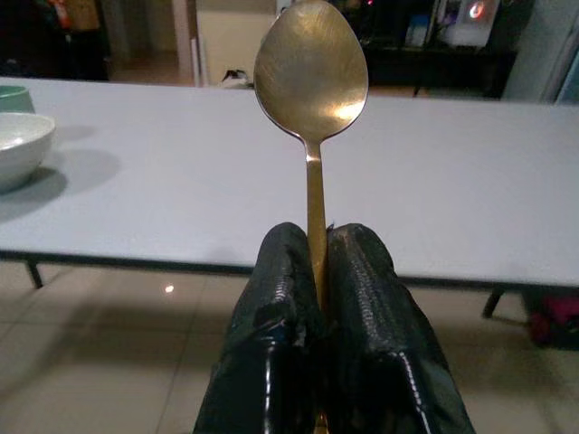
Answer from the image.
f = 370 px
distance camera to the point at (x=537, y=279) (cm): 30
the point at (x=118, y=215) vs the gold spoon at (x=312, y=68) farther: point at (x=118, y=215)
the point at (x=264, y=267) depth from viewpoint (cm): 7
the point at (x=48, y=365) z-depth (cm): 89
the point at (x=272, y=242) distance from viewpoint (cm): 8
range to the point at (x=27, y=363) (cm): 90
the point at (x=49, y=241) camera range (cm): 33
